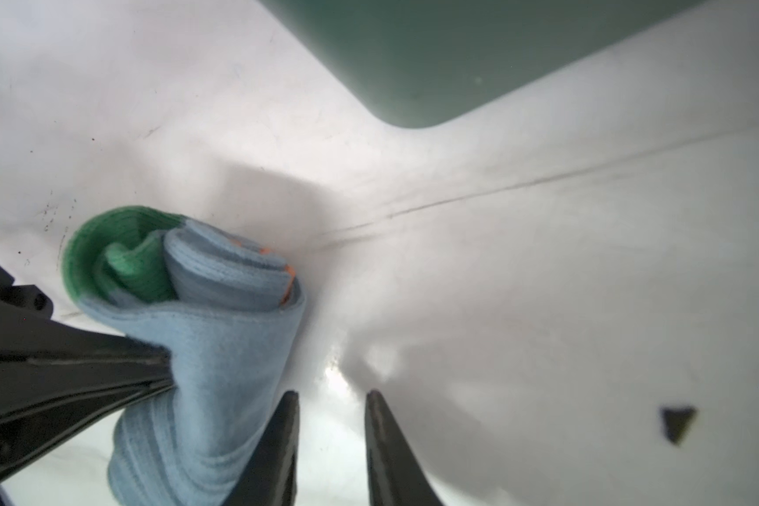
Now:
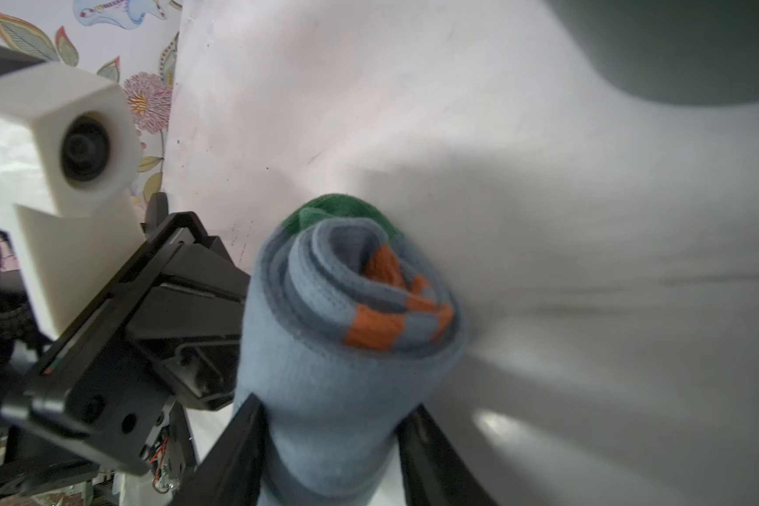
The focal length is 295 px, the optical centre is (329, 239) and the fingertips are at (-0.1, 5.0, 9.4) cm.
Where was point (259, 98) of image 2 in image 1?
[73, 57]
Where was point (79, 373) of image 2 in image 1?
out of view
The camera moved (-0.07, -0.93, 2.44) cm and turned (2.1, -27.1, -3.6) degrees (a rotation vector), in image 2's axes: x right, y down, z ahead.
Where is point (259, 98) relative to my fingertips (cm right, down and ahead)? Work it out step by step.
In image 1: (73, 57)
Lens distortion: small
Without the rotation = (73, 57) rotated by (-2.1, 27.1, 3.6) degrees = (267, 100)
Disparity in x = 267 - 259 = 8 px, too small to triangulate
Depth ≈ 21.1 cm
Right of the camera ≈ -5.0 cm
Down from the camera ≈ -9.5 cm
Offset = (right, down, depth) - fingertips = (-5.0, -9.5, 21.1) - (-0.1, 5.0, 9.4) = (-4.9, -14.5, 11.7) cm
Between the fingers? no
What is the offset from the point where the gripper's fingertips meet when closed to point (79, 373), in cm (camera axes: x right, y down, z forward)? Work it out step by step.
In image 1: out of view, so can't triangulate
Depth ≈ 9.4 cm
Right of the camera ≈ -8.0 cm
Down from the camera ≈ 4.0 cm
Offset = (right, down, depth) - fingertips = (-8.0, 4.0, 9.4) - (-0.1, 5.0, 9.4) = (-7.9, -1.0, 0.0) cm
Between the fingers? no
